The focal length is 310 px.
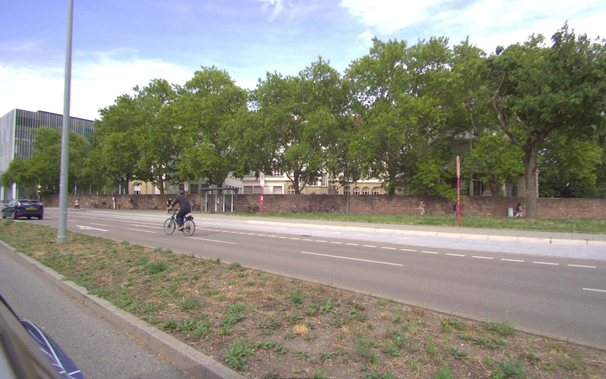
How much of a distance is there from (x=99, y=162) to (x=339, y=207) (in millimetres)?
31874

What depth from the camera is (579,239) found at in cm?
1132

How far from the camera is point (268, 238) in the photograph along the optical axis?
13754 mm

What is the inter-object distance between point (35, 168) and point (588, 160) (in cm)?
8007

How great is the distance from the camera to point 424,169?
31.3 metres

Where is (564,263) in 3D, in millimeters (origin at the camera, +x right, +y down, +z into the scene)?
(6753, 1848, 7977)

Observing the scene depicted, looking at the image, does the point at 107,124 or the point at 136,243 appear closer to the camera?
the point at 136,243

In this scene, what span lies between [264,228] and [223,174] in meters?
18.7

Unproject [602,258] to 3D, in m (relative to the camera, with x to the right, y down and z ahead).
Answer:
(8.42, 1.88, 8.71)

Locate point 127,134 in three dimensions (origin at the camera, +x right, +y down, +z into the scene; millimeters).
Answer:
(-24236, -7487, 44675)

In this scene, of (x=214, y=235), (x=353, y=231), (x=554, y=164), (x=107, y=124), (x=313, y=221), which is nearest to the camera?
(x=214, y=235)

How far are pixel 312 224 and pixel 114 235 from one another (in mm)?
10951

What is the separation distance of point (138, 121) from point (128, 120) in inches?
59.9

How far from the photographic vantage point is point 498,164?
29.9 meters

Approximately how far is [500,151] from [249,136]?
26.9 meters

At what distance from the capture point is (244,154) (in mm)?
34005

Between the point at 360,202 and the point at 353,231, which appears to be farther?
the point at 360,202

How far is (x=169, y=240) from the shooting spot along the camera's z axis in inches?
479

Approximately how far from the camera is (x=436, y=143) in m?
38.9

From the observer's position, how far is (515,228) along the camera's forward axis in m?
14.8

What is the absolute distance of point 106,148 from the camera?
3734cm

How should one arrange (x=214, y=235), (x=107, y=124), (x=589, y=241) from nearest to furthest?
(x=589, y=241), (x=214, y=235), (x=107, y=124)

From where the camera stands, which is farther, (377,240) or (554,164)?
(554,164)
